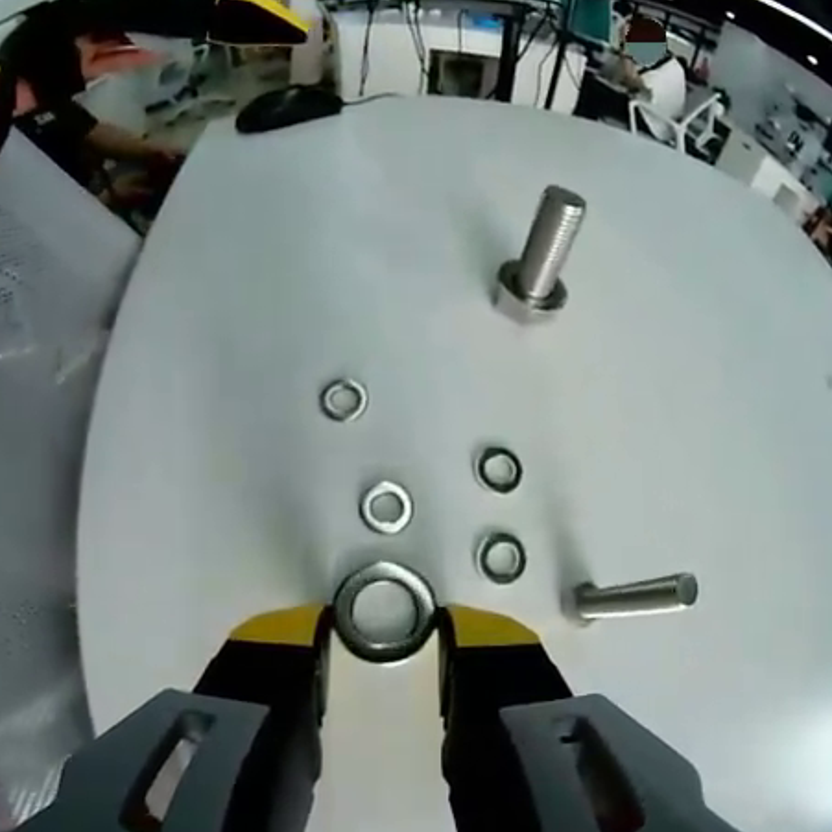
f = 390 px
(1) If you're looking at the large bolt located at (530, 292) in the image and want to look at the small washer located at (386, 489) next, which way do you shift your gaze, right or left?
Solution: Left.
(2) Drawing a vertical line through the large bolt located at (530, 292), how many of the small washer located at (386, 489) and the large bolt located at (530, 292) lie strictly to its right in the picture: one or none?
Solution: None.
